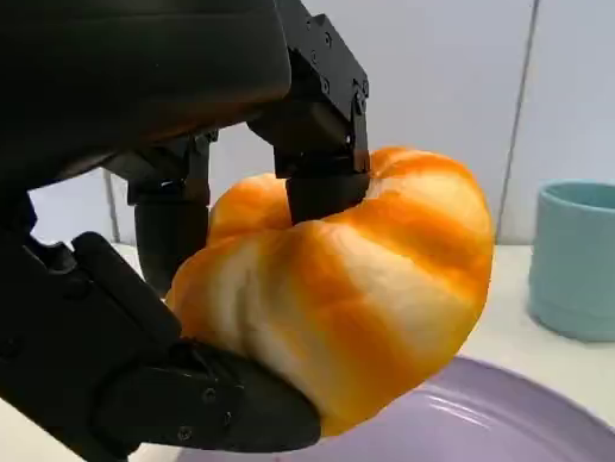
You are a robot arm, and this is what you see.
**Question:** Give me the depth of the plate located at (481, 455). In millimetres, please.
**Answer:** About 227 millimetres

**Question:** Find the distance between the mug located at (600, 258) and the camera. In millimetres, please.
**Answer:** About 309 millimetres

**Question:** I'd like to know the distance between the plate located at (481, 455) and the mug located at (600, 258). In millimetres, please.
**Answer:** About 163 millimetres

**Question:** Pick the farther one: the spot at pixel (475, 5) or the spot at pixel (221, 461).
**Answer:** The spot at pixel (475, 5)

**Question:** Let me know the depth of the spot at pixel (515, 348). In millimetres, please.
**Answer:** About 327 millimetres

